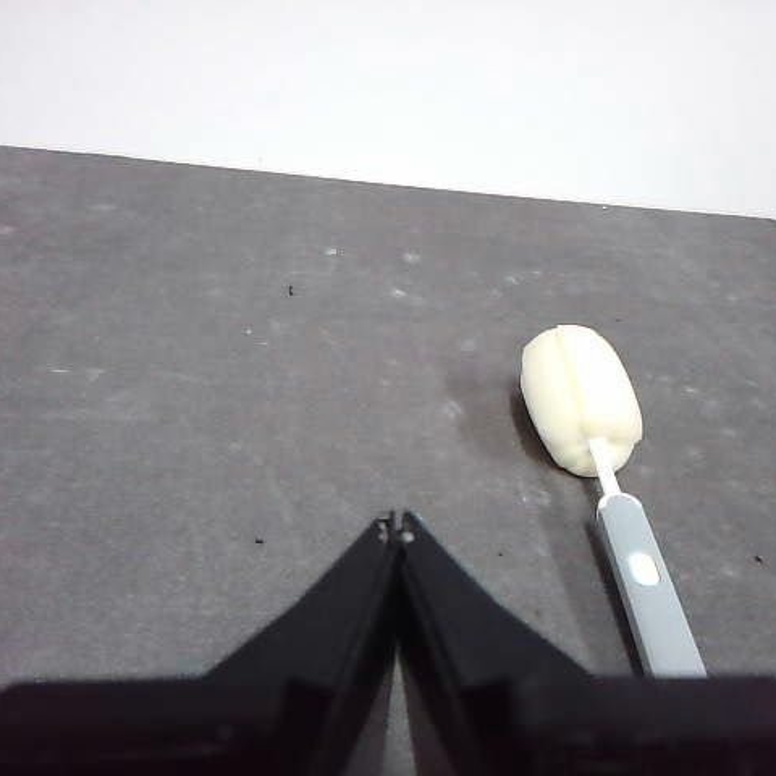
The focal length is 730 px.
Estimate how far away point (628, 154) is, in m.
0.743
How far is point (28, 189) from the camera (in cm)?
59.6
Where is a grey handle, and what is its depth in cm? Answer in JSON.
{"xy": [665, 642], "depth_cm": 25.4}
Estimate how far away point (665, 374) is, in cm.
46.4
